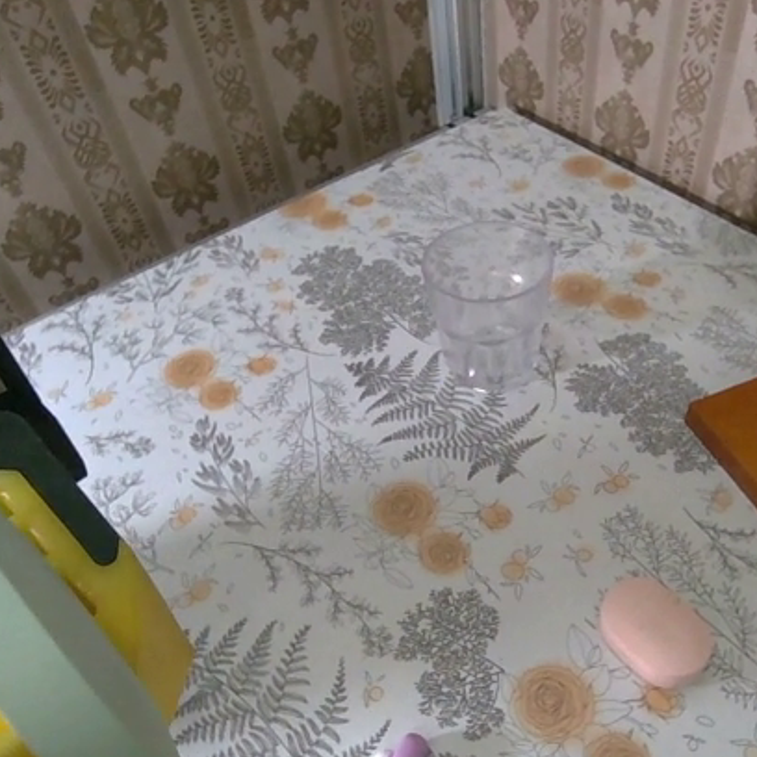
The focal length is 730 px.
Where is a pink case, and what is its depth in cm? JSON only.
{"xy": [657, 631], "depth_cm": 36.1}
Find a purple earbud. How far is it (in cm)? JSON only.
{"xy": [409, 756], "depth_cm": 34.4}
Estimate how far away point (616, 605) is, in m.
0.37
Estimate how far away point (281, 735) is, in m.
0.37
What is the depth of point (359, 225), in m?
0.65
